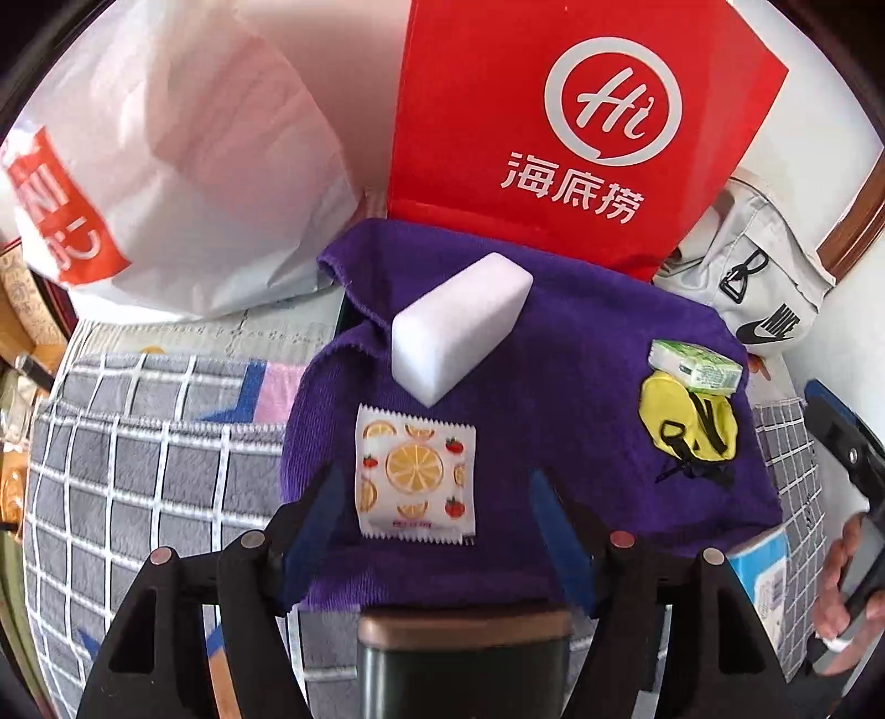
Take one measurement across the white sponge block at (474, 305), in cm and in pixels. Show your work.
Physical size ≈ 9.1 cm
Endpoints: (394, 379), (518, 265)
Apparent size = √((518 − 394)² + (379 − 265)²) = 168 px
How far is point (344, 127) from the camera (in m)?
0.169
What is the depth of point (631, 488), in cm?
18.4
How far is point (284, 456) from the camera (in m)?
0.126
